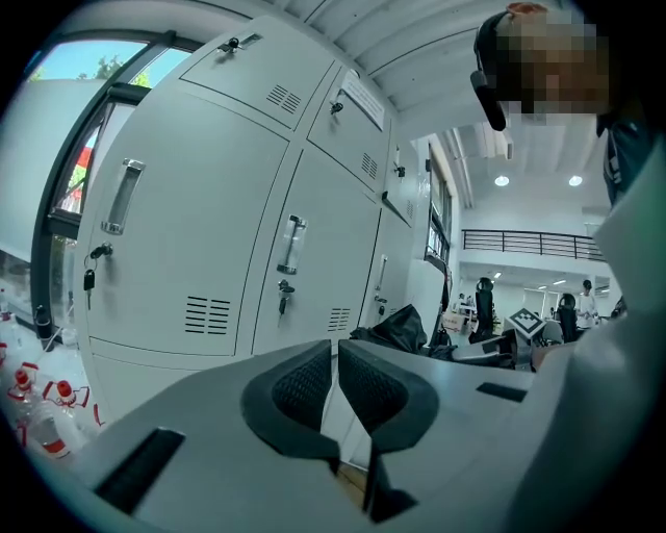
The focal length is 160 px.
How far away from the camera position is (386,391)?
0.064 metres

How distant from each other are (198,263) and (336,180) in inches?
14.35

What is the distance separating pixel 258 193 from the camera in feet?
0.885

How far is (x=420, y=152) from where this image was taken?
1988 mm

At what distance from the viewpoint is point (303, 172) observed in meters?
0.322

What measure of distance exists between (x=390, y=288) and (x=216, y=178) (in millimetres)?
629

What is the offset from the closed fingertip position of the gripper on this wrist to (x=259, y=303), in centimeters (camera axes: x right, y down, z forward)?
(-15.3, 2.1, 18.4)

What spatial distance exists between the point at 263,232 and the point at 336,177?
242mm

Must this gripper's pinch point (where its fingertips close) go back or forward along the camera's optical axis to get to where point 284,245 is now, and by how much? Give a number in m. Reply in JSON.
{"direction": "forward", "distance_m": 0.206}

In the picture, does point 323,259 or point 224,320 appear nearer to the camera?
point 224,320

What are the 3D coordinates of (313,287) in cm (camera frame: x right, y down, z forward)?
(-4.4, 5.2, 37.2)

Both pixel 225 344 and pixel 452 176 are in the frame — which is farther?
pixel 452 176

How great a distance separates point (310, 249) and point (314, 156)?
0.747ft

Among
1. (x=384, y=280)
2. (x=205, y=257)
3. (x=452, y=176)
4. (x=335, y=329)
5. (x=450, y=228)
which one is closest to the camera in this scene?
(x=205, y=257)

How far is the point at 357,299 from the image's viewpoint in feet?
1.574

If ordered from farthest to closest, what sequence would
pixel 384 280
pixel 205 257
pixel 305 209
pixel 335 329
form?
pixel 384 280 → pixel 335 329 → pixel 305 209 → pixel 205 257

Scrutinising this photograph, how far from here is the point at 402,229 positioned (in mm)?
623

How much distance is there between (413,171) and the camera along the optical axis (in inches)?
26.37

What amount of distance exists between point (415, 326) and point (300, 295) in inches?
9.94

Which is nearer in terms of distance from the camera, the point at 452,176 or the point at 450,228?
the point at 452,176

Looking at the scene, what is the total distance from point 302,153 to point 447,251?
562.8 cm

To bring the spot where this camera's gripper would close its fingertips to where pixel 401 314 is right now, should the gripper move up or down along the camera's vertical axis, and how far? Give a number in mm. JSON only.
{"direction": "down", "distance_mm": 39}

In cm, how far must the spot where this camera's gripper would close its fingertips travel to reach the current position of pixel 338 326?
35.2

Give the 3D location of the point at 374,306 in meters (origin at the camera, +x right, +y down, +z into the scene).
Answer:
(0.146, 0.141, 0.528)

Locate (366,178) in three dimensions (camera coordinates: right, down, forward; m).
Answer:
(0.110, -0.279, 0.455)

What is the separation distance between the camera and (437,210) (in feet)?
11.312

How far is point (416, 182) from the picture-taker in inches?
27.46
